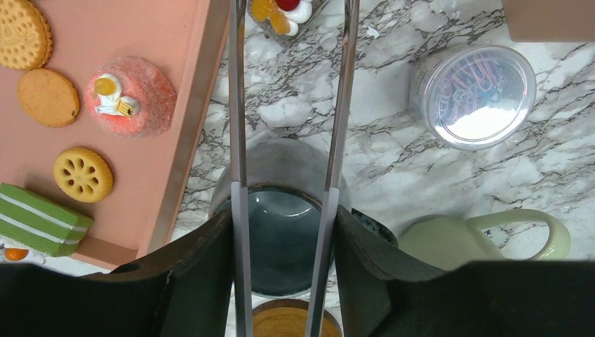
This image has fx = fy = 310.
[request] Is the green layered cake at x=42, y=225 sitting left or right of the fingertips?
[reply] Going by the photo, left.
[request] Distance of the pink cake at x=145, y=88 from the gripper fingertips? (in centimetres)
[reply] My estimate: 12.3 centimeters.
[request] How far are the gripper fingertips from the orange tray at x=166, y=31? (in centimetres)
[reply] 14.7 centimeters from the fingertips.
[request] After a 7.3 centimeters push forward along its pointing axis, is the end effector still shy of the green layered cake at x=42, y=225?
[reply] No
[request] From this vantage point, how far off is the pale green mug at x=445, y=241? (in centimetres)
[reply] Around 22.5 centimeters.
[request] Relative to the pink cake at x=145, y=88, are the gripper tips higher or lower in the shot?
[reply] The gripper tips are lower in the shot.
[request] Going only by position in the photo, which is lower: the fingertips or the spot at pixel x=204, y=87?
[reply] The fingertips are lower in the photo.
